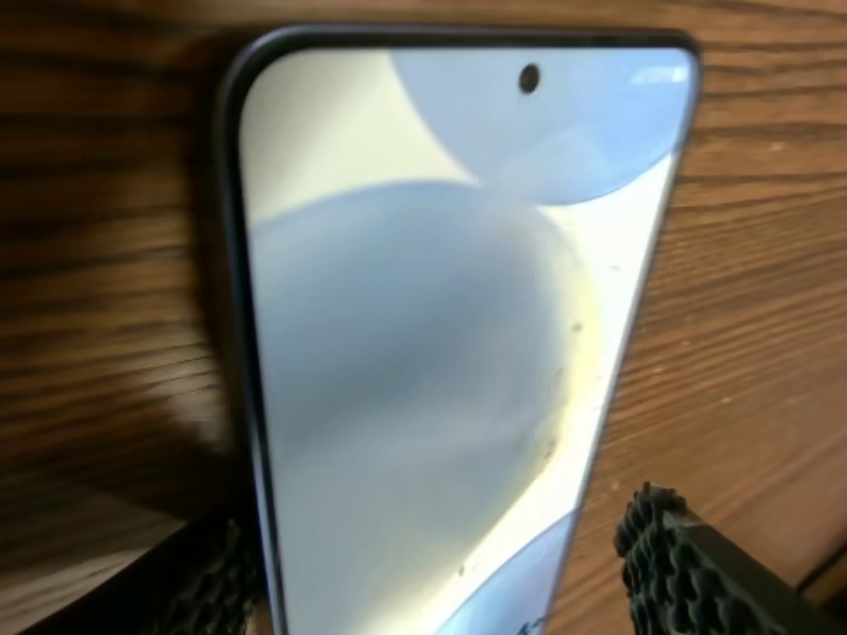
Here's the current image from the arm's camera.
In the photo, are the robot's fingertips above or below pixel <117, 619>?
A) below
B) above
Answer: B
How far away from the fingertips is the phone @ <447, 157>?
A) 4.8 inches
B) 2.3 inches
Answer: B
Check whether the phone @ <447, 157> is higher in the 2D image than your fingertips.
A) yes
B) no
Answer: A
